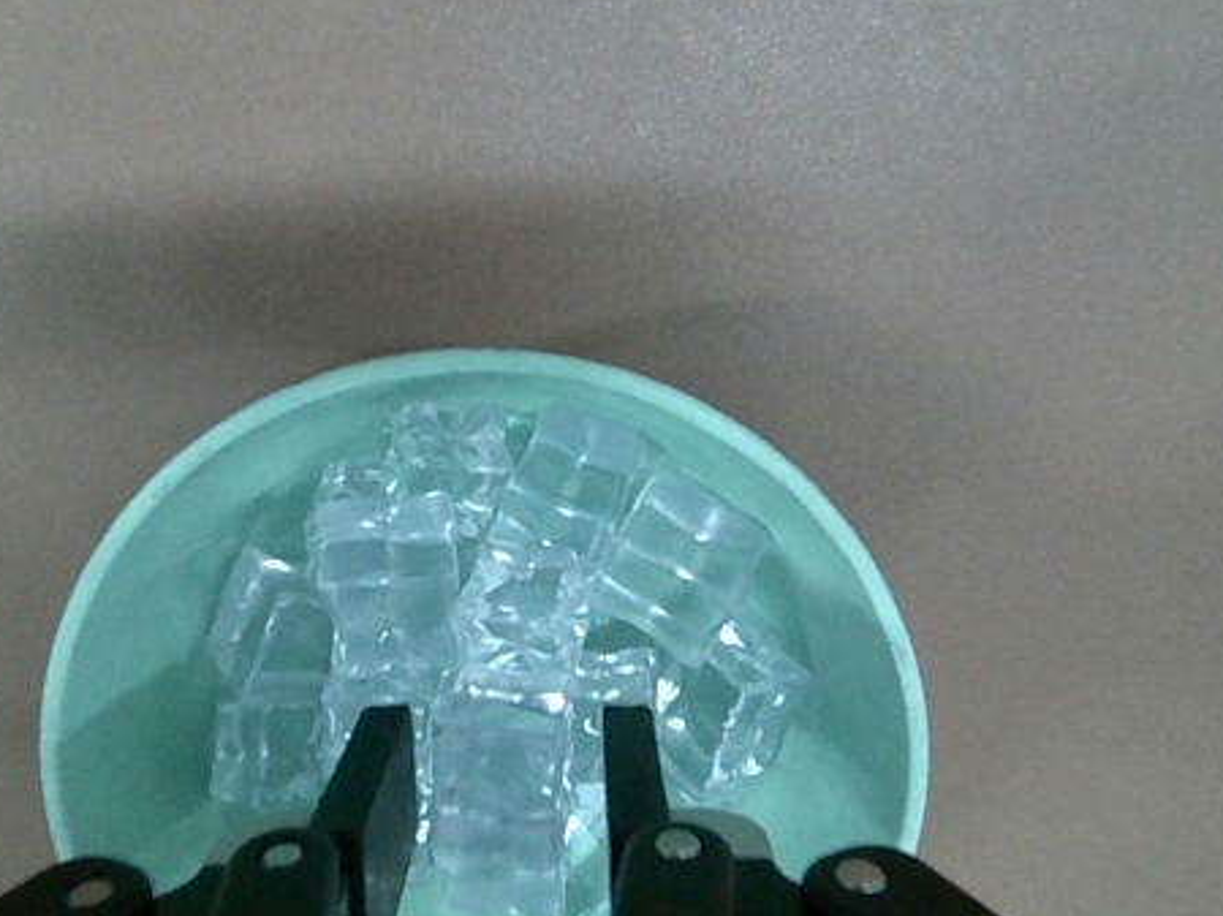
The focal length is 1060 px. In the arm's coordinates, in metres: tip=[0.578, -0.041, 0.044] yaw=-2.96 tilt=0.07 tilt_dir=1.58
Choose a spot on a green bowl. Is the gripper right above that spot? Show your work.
Green bowl: at (134, 640)
Where the gripper would land: (514, 691)
Gap right in the image ~ -0.061 m
Gap up in the image ~ 0.016 m
Image right, in the arm's axes = (cos(yaw), sin(yaw)) = (cos(-2.96), sin(-2.96)) = (-0.984, -0.181)
Image up, in the arm's axes = (-sin(yaw), cos(yaw)) = (0.181, -0.984)
Move = gap right * image right + gap up * image up = -0.061 * (-0.984, -0.181) + 0.016 * (0.181, -0.984) = (0.063, -0.005) m
Target = tip + move = (0.578, -0.041) + (0.063, -0.005) = (0.641, -0.046) m
Length of the move = sqrt(0.063**2 + (-0.005)**2) = 0.063 m
Lined up (within 0.02 m)? 0.063 >= 0.02, so no
